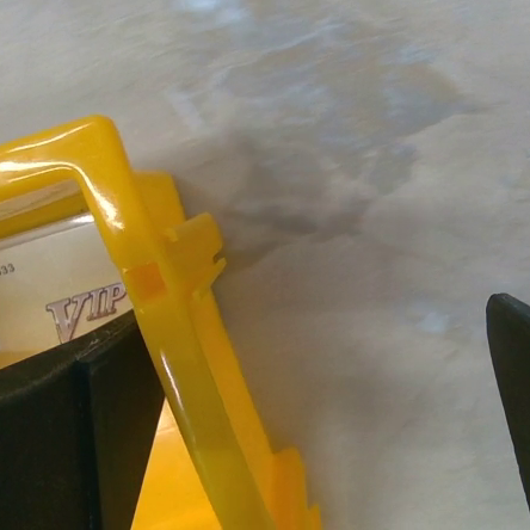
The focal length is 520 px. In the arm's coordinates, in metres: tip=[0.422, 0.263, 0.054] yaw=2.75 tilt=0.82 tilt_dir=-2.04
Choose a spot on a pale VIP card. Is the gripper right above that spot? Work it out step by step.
Pale VIP card: at (24, 291)
Going straight down, the gripper lands at: (325, 285)
Offset right in the picture ≈ -0.091 m
Offset up in the picture ≈ 0.003 m
Picture right, in the arm's axes = (cos(yaw), sin(yaw)) = (cos(2.75), sin(2.75)) = (-0.924, 0.382)
Picture up, in the arm's axes = (-sin(yaw), cos(yaw)) = (-0.382, -0.924)
Move = offset right · picture right + offset up · picture up = -0.091 · (-0.924, 0.382) + 0.003 · (-0.382, -0.924) = (0.083, -0.038) m
Target = tip + move = (0.422, 0.263) + (0.083, -0.038) = (0.505, 0.225) m
Length of the move = √(0.083² + (-0.038)²) = 0.091 m
Lined up (within 0.02 m)? 0.091 ≥ 0.02, so no
